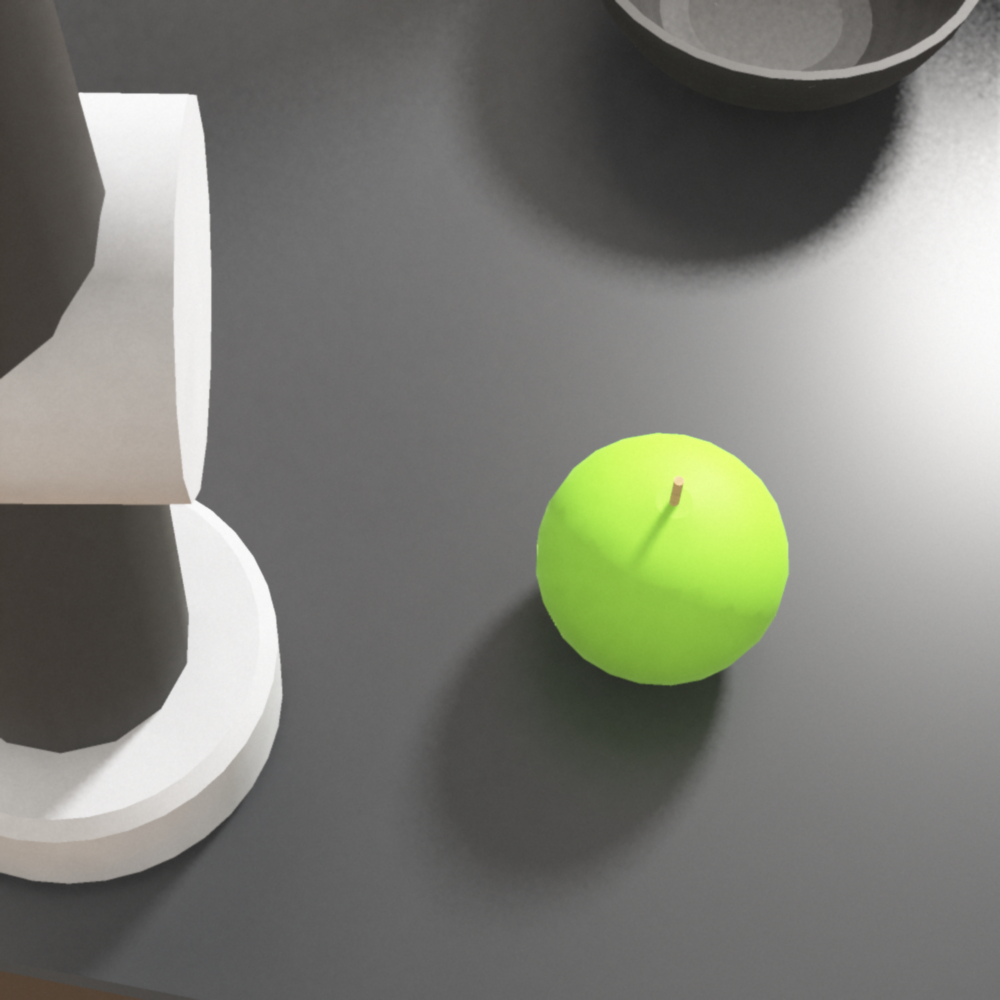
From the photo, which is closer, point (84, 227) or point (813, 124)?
point (84, 227)

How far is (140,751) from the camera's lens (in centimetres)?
52.3

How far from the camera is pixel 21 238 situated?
1.123ft

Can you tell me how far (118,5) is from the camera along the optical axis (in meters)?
0.679

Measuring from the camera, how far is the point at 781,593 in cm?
55.1

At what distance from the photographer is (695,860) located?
553mm

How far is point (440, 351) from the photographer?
2.043 ft

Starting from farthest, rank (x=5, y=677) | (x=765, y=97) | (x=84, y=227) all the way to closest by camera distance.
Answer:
1. (x=765, y=97)
2. (x=5, y=677)
3. (x=84, y=227)

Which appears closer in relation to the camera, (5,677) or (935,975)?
(5,677)

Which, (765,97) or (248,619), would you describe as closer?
(248,619)

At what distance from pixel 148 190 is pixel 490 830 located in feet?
0.744

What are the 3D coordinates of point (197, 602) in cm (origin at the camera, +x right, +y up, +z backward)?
(-7.3, -2.5, -54.3)

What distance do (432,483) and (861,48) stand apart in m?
0.197

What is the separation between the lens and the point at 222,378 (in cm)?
61.5

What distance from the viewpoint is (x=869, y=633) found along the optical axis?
1.920 feet

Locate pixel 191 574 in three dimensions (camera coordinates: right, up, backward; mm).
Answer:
(-75, -18, -546)

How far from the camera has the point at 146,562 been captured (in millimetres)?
475

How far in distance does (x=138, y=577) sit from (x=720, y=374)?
0.208 metres

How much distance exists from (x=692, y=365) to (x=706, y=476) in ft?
0.291

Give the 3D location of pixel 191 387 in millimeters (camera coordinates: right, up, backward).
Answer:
(-56, 20, -409)

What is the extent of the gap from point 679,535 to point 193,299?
16.2cm

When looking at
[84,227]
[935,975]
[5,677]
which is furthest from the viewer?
[935,975]

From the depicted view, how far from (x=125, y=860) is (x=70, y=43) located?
264 mm
